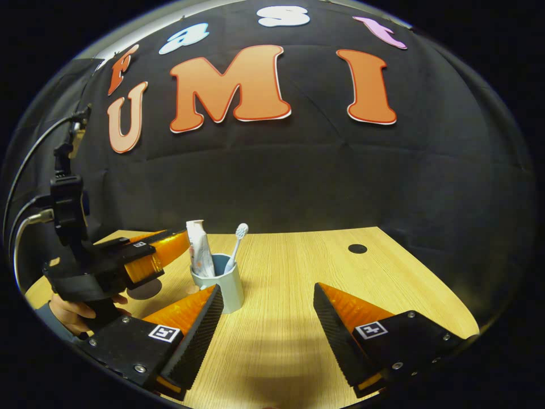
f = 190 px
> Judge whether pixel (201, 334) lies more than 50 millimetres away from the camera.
Yes
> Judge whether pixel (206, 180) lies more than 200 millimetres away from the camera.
Yes
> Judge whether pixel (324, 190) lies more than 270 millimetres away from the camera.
Yes
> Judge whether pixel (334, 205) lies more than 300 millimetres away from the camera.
Yes
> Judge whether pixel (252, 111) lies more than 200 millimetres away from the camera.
Yes
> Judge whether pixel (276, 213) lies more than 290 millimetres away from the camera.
Yes
